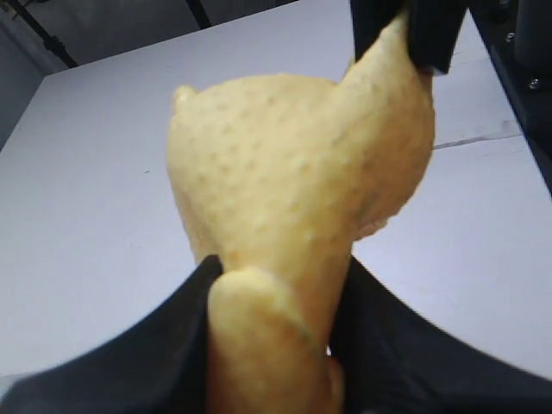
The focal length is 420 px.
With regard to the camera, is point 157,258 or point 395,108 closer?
point 395,108

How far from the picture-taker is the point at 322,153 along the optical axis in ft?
0.306

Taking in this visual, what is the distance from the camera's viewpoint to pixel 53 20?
2.542 meters

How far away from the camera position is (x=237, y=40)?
0.589 m

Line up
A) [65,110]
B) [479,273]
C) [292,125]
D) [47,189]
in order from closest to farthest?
[292,125]
[479,273]
[47,189]
[65,110]

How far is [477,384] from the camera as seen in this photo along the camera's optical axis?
56 millimetres

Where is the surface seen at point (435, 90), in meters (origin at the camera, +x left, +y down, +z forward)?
(-0.159, -0.095, 0.420)

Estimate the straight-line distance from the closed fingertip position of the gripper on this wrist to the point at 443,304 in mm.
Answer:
222

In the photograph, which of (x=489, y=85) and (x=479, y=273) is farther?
(x=489, y=85)

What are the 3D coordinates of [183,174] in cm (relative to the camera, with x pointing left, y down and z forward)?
(2.2, -0.3, 10.5)

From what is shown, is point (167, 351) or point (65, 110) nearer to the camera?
point (167, 351)

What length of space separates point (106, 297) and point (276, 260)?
366mm

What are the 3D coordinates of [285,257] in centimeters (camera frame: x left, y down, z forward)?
(-0.2, 1.4, 8.5)

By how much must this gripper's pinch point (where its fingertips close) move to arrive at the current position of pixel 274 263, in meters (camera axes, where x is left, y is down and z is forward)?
(0.002, -0.017, -0.035)

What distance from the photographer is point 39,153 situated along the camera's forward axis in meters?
0.581

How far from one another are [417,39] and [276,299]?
7.6 centimetres

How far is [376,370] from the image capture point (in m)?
0.067

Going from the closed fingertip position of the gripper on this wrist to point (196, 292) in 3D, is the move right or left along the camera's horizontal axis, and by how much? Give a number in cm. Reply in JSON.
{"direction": "left", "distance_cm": 1.8}

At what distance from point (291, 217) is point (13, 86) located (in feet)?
3.081

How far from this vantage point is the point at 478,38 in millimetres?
440

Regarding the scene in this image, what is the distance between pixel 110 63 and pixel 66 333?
42.9 cm

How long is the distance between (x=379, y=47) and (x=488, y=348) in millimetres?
245

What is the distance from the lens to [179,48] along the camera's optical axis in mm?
624

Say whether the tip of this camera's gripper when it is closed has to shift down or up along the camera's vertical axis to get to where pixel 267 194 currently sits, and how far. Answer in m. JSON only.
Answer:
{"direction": "up", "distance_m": 0.030}

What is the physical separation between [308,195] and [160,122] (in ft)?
1.565

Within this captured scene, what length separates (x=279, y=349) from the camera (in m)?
0.080

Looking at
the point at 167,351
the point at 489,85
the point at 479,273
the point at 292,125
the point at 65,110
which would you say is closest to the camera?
the point at 167,351
